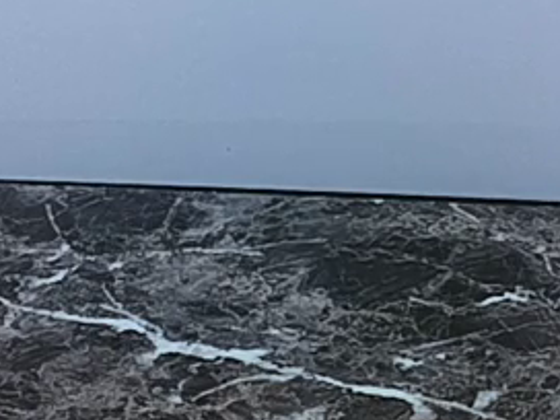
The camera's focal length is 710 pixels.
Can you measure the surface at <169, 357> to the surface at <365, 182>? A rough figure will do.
20 cm
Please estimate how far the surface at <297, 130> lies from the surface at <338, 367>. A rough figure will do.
20 cm
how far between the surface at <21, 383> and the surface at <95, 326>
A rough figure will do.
5 cm
